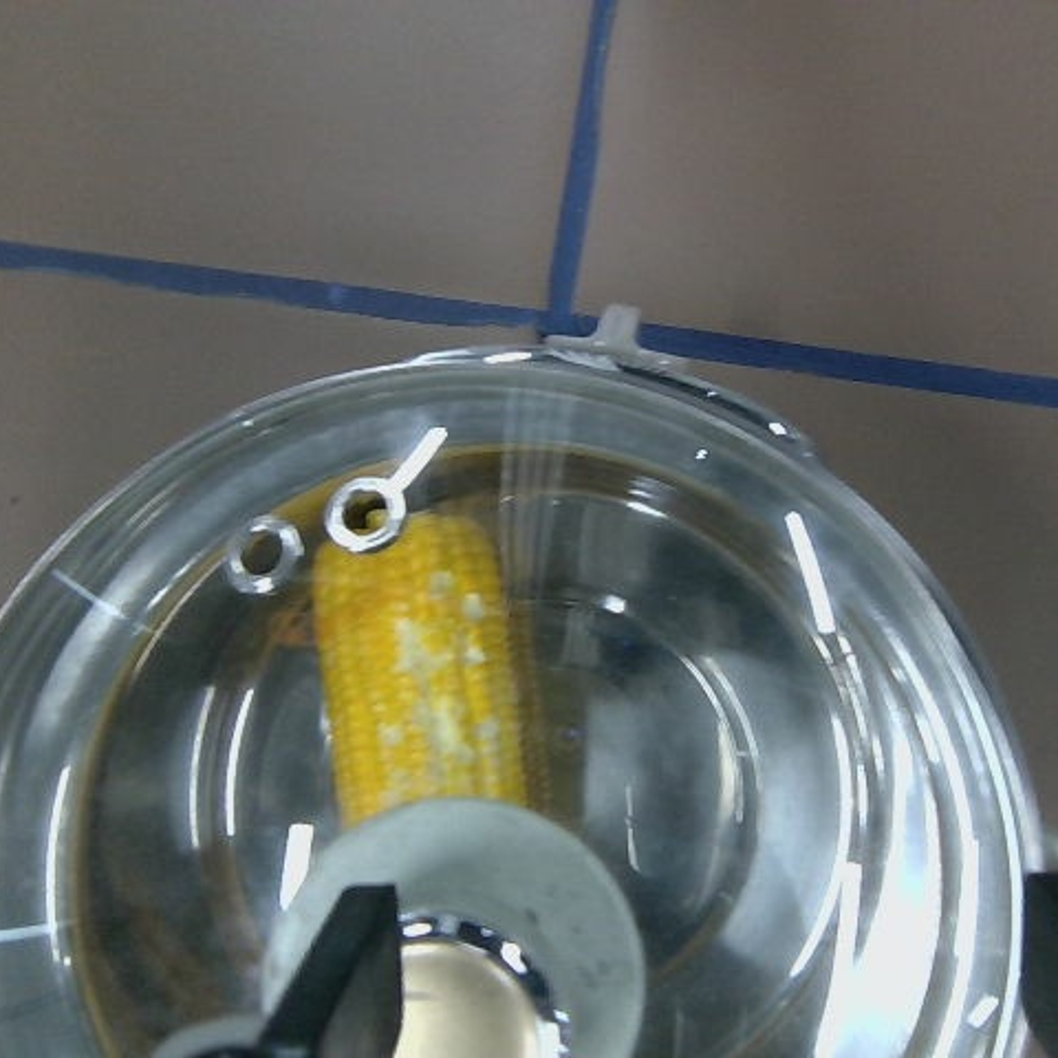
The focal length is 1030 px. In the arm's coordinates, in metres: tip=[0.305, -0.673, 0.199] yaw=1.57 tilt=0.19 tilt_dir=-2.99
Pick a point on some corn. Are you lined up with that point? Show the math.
Corn: at (411, 616)
Spot straight below the gripper: (684, 751)
Error right in the picture ≈ -0.071 m
Error up in the picture ≈ 0.044 m
Picture right, in the arm's axes = (cos(yaw), sin(yaw)) = (cos(1.57), sin(1.57)) = (0.001, 1.000)
Picture up, in the arm's axes = (-sin(yaw), cos(yaw)) = (-1.000, 0.001)
Move = error right · picture right + error up · picture up = -0.071 · (0.001, 1.000) + 0.044 · (-1.000, 0.001) = (-0.044, -0.071) m
New position = tip + move = (0.305, -0.673) + (-0.044, -0.071) = (0.261, -0.744) m
Distance to move = √((-0.044)² + (-0.071)²) = 0.084 m
Lined up (within 0.02 m)? 0.084 ≥ 0.02, so no
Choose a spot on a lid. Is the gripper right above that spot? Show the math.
Lid: at (558, 583)
Spot straight below the gripper: (684, 751)
Error right in the picture ≈ -0.038 m
Error up in the picture ≈ 0.053 m
Picture right, in the arm's axes = (cos(yaw), sin(yaw)) = (cos(1.57), sin(1.57)) = (0.001, 1.000)
Picture up, in the arm's axes = (-sin(yaw), cos(yaw)) = (-1.000, 0.001)
Move = error right · picture right + error up · picture up = -0.038 · (0.001, 1.000) + 0.053 · (-1.000, 0.001) = (-0.053, -0.038) m
New position = tip + move = (0.305, -0.673) + (-0.053, -0.038) = (0.252, -0.711) m
Distance to move = √((-0.053)² + (-0.038)²) = 0.065 m
Lined up (within 0.02 m)? 0.065 ≥ 0.02, so no
